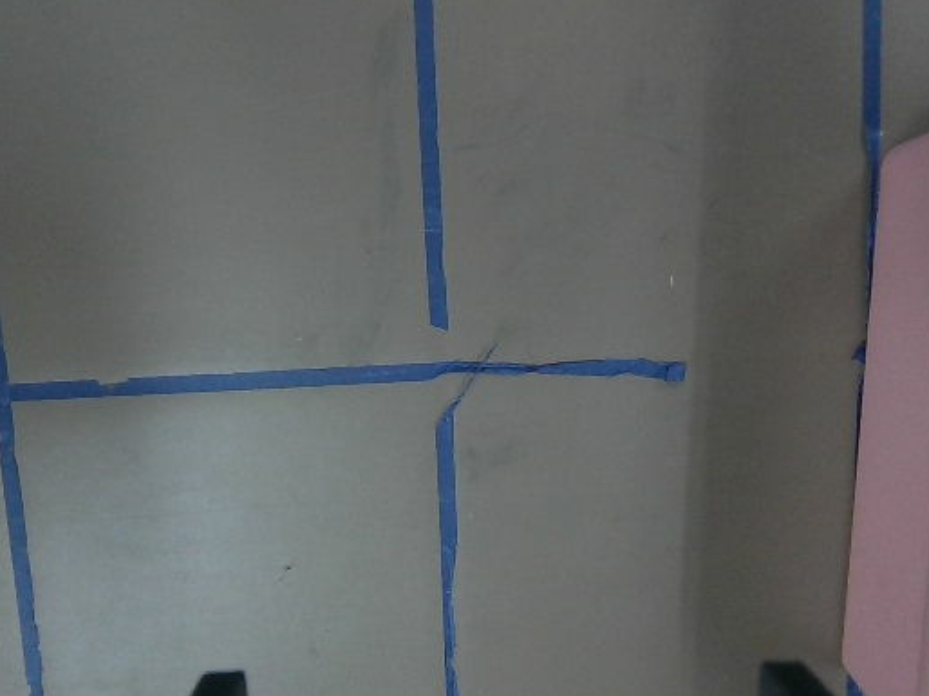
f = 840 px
To line the gripper up with the pink bin at pixel x=928, y=602, it needs to move 8.6 inches to the right.
Along the tool axis, the pink bin at pixel x=928, y=602 sits beyond the tool tip by 9.0 inches.
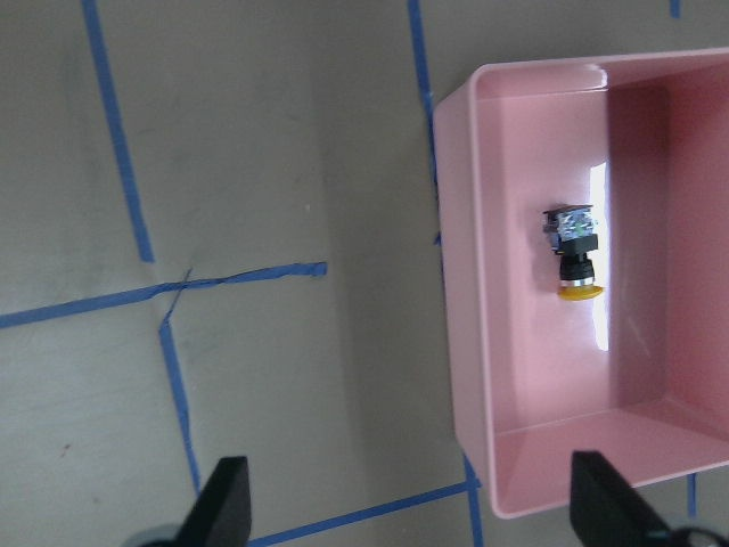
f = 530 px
To line the gripper up with the pink bin at pixel x=619, y=373, it needs to move 9.0 inches to the right.
Along the tool axis, the pink bin at pixel x=619, y=373 sits beyond the tool tip by 13.6 inches.
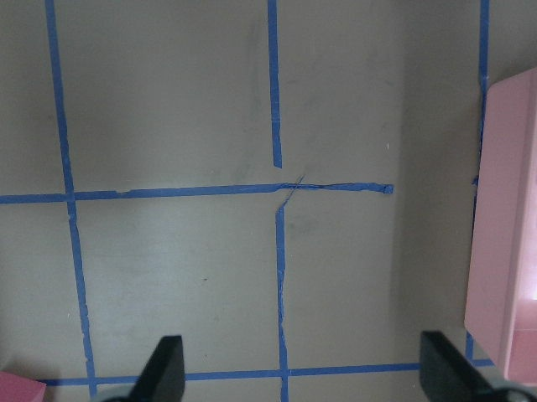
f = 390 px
To line the gripper up with the pink bin at pixel x=500, y=320, it needs to move 8.8 inches to the right.
Along the tool axis, the pink bin at pixel x=500, y=320 sits beyond the tool tip by 9.2 inches.
